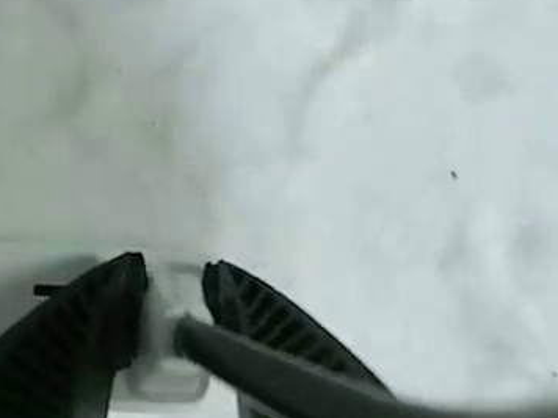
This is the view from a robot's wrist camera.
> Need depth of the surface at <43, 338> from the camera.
0.106 m
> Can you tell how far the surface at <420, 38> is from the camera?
0.157 m
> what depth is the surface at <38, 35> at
0.143 m
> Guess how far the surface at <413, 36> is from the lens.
0.157 m
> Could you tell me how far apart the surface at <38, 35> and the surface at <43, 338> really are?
0.069 m
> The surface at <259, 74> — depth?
0.152 m
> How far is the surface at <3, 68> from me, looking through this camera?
0.142 m
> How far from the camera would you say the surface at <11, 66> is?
0.142 m
